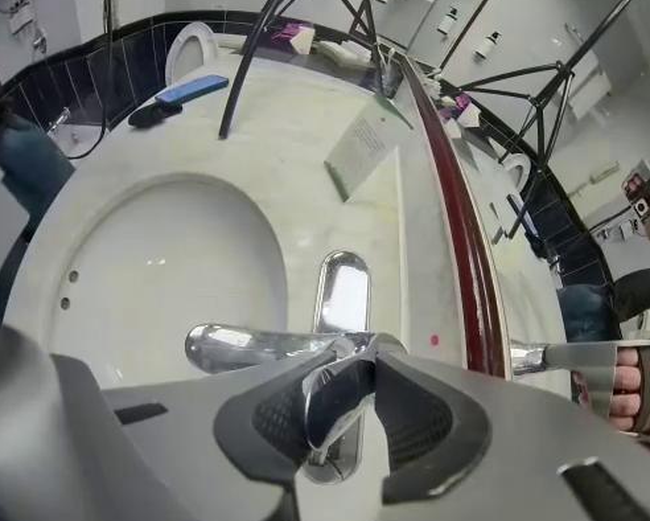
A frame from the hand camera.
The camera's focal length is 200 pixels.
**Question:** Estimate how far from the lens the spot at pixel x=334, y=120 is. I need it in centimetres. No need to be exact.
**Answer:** 40

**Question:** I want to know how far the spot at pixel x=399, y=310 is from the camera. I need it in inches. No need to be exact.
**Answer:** 10

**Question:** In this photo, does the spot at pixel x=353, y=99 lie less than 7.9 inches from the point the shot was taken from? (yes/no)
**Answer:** no

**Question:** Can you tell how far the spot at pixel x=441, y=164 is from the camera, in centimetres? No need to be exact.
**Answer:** 23

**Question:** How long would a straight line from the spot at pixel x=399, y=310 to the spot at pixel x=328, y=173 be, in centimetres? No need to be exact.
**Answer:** 24

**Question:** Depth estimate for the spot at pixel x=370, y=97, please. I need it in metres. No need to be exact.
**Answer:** 0.52

